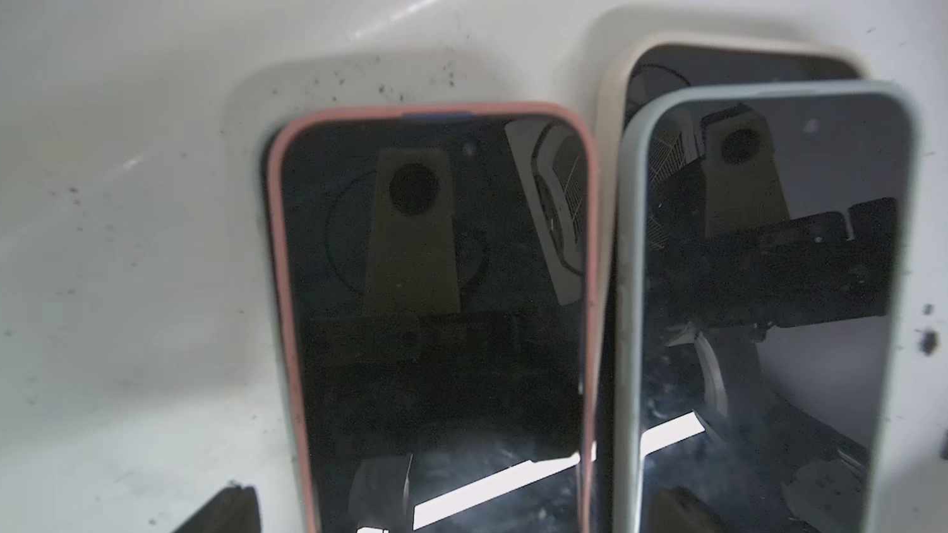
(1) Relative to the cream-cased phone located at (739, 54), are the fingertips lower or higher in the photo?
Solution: Lower.
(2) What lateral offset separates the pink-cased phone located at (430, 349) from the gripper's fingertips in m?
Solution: 0.002 meters to the left.
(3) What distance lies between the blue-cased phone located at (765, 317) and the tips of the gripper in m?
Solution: 0.095 meters.
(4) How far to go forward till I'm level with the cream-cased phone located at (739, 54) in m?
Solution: 0.055 meters.
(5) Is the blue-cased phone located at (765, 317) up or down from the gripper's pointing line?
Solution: Up.
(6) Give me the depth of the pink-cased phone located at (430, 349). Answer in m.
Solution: 0.107 meters.
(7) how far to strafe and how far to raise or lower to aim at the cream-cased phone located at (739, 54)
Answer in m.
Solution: 0.077 meters to the right, 0.082 meters up.
